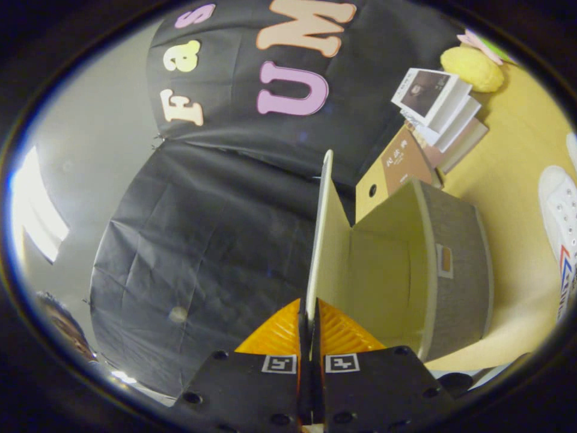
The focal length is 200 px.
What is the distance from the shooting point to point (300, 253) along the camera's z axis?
0.92m

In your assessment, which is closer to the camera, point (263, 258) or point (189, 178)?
point (263, 258)

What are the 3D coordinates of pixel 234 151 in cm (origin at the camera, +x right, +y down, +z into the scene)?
(-34.4, -46.6, 114.4)

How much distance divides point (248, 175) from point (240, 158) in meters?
0.16

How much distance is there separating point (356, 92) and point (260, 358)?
0.89m

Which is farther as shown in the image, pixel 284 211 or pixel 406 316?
pixel 284 211

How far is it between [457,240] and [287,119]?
3.013 ft

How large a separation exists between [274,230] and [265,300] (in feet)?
1.28

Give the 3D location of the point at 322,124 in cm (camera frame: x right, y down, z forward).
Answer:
(14.6, -49.7, 82.1)

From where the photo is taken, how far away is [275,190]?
1.06 meters

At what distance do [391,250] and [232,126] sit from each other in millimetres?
1063

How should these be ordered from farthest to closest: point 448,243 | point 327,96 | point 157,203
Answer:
point 157,203, point 327,96, point 448,243

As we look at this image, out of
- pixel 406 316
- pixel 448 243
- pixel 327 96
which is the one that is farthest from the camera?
pixel 327 96

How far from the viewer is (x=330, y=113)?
0.75 m

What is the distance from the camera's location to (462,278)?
15.2 centimetres

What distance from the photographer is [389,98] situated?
0.58 m

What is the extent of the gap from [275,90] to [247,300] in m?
1.08

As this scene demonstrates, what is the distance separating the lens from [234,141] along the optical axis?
1096 mm

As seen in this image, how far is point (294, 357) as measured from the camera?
63mm

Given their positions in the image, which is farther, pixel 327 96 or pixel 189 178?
pixel 189 178

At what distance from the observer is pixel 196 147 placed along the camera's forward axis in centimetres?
118.0

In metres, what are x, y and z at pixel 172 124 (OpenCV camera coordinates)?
(-0.840, -0.739, 1.065)

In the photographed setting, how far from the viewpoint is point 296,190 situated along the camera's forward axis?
41.69 inches
